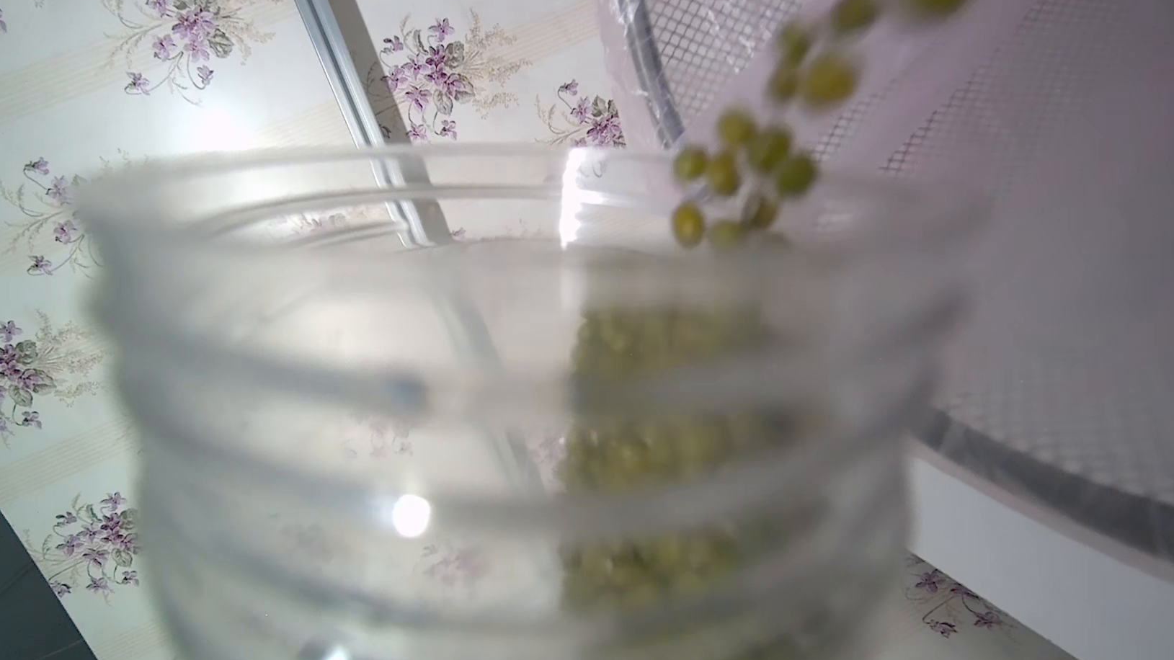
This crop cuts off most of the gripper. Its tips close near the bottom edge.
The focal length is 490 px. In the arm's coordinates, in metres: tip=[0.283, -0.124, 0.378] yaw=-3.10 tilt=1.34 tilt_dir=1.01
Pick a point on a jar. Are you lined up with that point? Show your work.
Jar: at (483, 601)
Going straight down, the gripper lands at: (1027, 383)
Error right in the image ≈ 0.003 m
Error up in the image ≈ -0.046 m
Image right, in the arm's axes = (cos(yaw), sin(yaw)) = (cos(-3.10), sin(-3.10)) = (-0.999, -0.042)
Image up, in the arm's axes = (-sin(yaw), cos(yaw)) = (0.042, -0.999)
Move = error right * image right + error up * image up = 0.003 * (-0.999, -0.042) + (-0.046) * (0.042, -0.999) = (-0.005, 0.046) m
Goal = tip + move = (0.283, -0.124) + (-0.005, 0.046) = (0.278, -0.078) m
Distance to move = sqrt((-0.005)^2 + 0.046^2) = 0.046 m
Lined up (within 0.02 m)? 0.046 >= 0.02, so no
